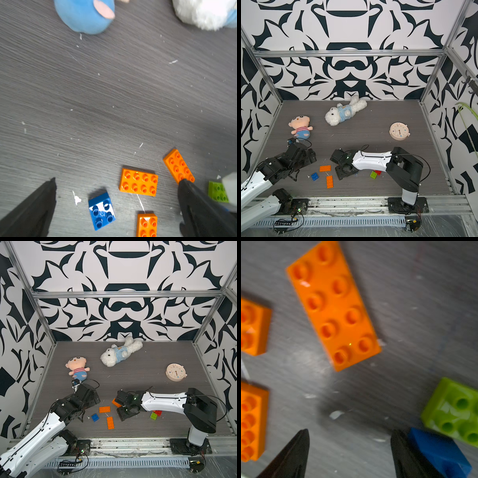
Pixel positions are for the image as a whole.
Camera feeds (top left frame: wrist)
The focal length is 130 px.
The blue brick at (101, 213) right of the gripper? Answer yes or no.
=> No
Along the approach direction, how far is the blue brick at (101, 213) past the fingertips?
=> ~0.045 m
